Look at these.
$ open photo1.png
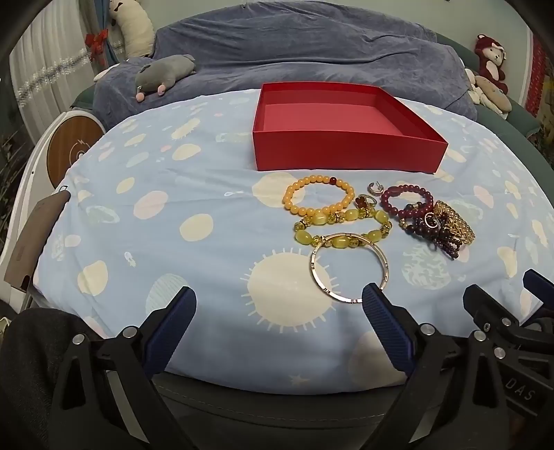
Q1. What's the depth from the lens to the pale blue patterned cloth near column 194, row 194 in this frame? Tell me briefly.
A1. It's roughly 217 millimeters from the lens.

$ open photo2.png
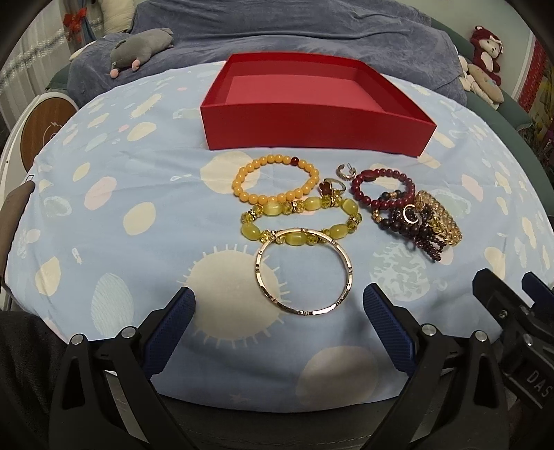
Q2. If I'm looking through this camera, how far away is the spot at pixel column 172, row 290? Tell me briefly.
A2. About 122 millimeters.

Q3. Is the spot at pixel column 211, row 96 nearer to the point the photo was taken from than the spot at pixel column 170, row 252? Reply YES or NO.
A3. NO

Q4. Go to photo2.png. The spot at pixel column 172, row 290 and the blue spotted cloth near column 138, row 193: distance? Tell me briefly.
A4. My estimate is 103 millimeters.

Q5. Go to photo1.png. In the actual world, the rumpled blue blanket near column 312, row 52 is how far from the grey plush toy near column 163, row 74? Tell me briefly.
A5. ~846 millimeters

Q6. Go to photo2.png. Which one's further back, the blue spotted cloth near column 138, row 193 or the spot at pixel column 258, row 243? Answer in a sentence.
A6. That would be the blue spotted cloth near column 138, row 193.

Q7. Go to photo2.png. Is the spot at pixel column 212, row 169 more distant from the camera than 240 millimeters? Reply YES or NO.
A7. NO

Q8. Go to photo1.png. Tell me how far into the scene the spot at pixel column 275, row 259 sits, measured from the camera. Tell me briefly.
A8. I'd estimate 163 millimeters.

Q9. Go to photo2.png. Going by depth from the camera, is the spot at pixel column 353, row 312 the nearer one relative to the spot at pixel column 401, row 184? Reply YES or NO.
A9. YES

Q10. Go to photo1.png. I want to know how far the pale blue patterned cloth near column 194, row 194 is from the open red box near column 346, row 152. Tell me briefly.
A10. About 170 millimeters apart.

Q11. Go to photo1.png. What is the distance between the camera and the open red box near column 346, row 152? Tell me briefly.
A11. I'd say 211 millimeters.

